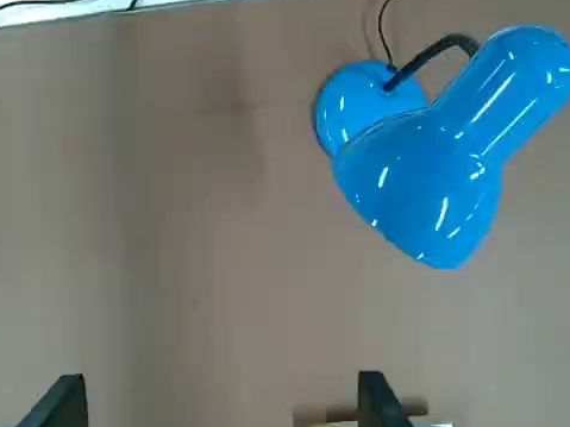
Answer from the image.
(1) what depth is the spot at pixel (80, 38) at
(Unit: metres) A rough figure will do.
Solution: 0.57 m.
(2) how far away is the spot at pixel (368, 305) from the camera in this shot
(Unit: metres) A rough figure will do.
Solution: 0.59 m.
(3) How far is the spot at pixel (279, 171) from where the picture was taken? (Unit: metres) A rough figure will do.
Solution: 0.58 m.
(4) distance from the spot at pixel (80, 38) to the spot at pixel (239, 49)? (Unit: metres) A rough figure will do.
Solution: 0.21 m.
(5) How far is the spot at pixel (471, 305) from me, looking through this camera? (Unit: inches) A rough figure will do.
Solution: 23 in.
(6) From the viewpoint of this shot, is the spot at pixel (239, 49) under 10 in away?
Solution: No.
